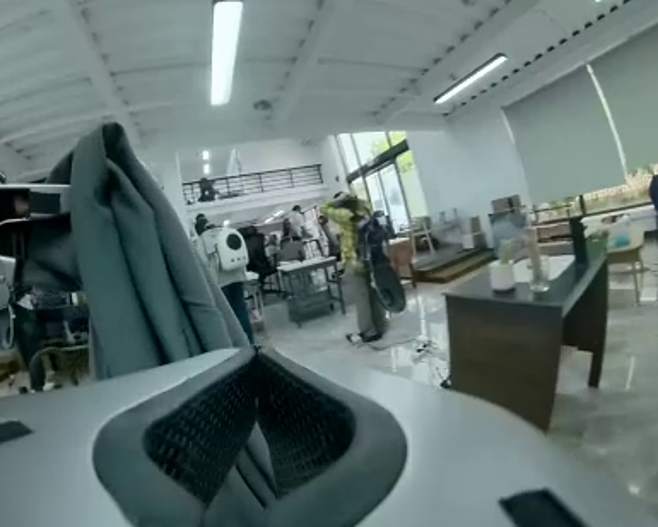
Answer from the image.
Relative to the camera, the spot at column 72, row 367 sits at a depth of 2.08 metres.
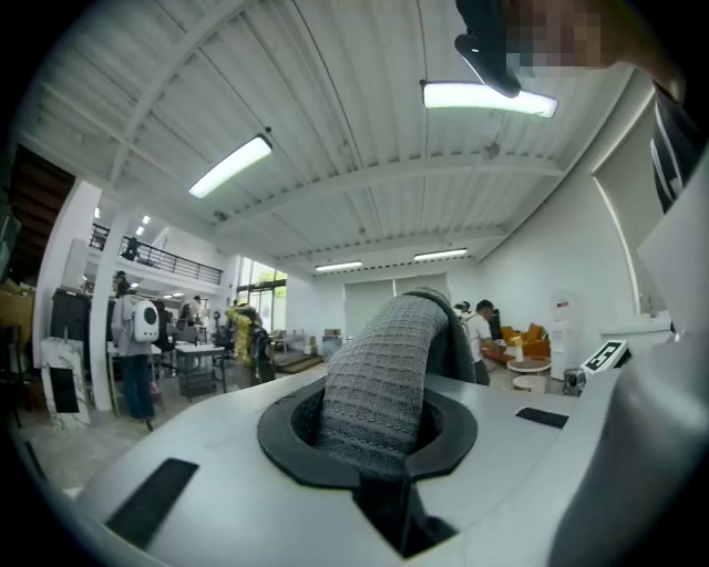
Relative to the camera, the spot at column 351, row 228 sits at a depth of 3.06 metres.
